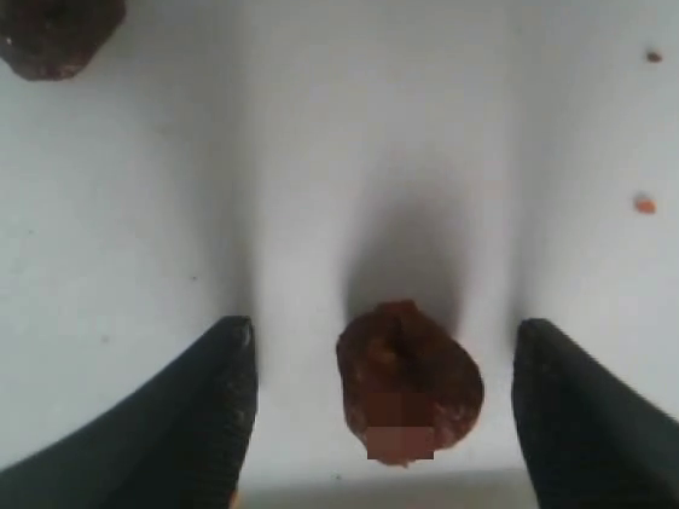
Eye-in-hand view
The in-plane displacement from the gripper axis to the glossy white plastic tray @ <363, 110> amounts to 0.4 centimetres to the left and 4.4 centimetres up.
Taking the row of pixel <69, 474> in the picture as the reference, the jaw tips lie above it.
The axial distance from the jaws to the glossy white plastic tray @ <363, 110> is 2.7 centimetres.
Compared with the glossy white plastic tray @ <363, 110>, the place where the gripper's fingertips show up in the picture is lower.
